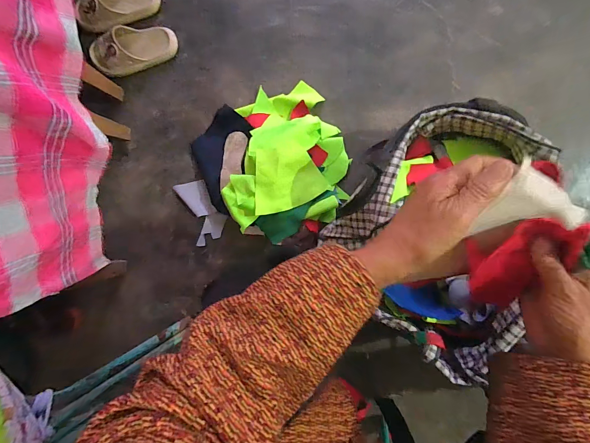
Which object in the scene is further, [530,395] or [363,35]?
[363,35]

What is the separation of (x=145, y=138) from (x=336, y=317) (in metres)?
0.761

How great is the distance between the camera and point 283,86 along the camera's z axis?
0.748 metres

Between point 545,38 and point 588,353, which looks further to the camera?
point 545,38

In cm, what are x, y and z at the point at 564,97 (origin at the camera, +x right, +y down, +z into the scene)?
(56.6, -25.9, 64.2)

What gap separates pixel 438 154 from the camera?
58.5 cm

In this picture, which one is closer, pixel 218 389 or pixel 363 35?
pixel 218 389

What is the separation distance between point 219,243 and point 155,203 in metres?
0.198

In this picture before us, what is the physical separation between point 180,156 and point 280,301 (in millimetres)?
666

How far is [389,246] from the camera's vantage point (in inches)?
9.71

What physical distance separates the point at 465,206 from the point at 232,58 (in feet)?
2.379

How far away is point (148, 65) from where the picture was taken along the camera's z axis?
0.770 meters

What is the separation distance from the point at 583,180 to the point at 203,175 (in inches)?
34.01

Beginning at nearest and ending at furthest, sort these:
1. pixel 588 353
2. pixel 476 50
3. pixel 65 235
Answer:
pixel 588 353 < pixel 65 235 < pixel 476 50

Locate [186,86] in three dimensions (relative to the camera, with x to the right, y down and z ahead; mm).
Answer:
(-276, -342, 772)

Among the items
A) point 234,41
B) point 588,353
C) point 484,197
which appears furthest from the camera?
point 234,41

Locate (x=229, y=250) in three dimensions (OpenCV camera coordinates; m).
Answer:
(-0.171, 0.077, 0.793)

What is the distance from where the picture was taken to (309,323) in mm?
244

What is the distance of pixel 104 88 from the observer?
762 millimetres

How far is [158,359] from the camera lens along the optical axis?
0.824 feet

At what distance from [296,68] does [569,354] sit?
28.55 inches

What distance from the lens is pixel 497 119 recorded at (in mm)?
511

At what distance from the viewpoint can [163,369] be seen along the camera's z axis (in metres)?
0.242
